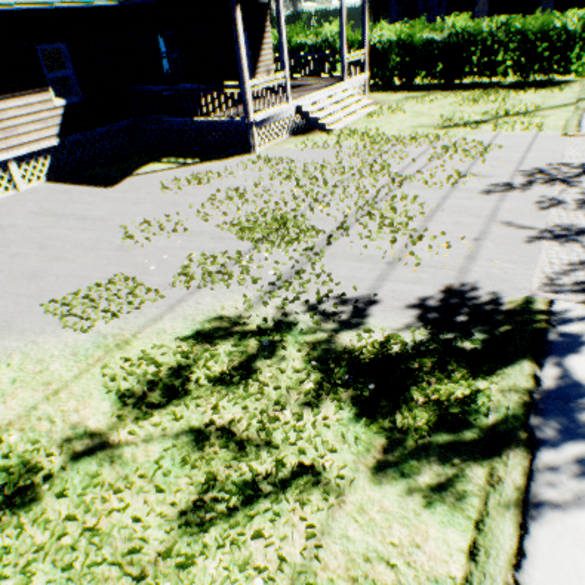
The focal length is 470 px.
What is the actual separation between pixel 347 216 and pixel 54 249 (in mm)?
6151

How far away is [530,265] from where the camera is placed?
7.55 m

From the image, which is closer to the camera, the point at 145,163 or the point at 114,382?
the point at 114,382

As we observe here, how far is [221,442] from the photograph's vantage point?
4.74 m

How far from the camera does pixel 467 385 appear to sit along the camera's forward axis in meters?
5.21

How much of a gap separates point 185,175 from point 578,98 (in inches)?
606

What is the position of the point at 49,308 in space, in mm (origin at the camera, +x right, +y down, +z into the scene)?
(-3943, 288, 7759)

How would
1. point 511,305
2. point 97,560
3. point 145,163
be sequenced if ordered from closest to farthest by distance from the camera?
point 97,560, point 511,305, point 145,163

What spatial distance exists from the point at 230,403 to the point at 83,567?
2118 mm

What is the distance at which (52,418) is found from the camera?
17.8 feet

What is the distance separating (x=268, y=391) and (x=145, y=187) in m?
9.79

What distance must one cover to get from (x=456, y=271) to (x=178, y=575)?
5.91m

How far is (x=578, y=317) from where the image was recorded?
6047 mm

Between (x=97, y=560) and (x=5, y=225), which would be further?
(x=5, y=225)

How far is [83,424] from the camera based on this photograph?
5290 mm

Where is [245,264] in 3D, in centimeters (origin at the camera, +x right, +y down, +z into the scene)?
(-84, -47, 846)

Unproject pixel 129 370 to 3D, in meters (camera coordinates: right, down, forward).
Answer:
(-2.06, 1.01, 5.98)

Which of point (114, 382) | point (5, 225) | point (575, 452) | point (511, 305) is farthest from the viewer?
point (5, 225)

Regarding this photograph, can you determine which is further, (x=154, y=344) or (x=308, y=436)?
(x=154, y=344)

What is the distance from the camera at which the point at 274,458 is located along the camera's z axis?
15.1 ft

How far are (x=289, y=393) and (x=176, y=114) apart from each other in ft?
49.6

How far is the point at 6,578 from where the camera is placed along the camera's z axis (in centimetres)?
376

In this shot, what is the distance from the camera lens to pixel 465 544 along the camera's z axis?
144 inches
